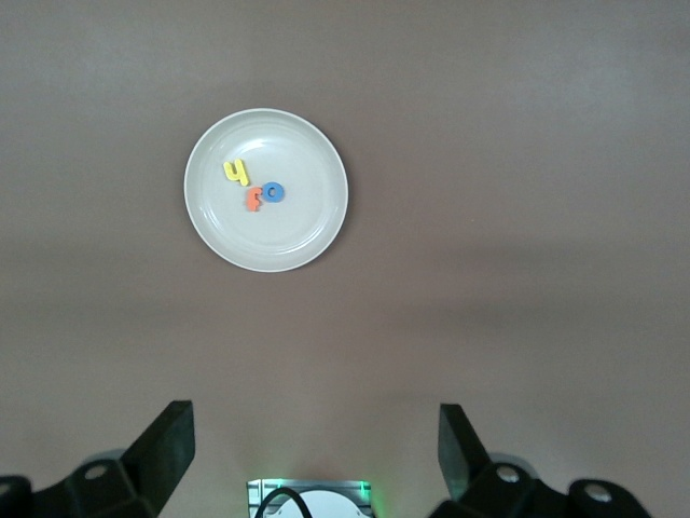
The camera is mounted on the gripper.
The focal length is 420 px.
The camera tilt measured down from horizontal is 74 degrees.
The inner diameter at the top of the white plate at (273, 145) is 18.9 cm.
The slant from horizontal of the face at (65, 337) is 0 degrees.
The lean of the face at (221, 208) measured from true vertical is 83 degrees.
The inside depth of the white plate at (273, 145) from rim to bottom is 2.0 cm.
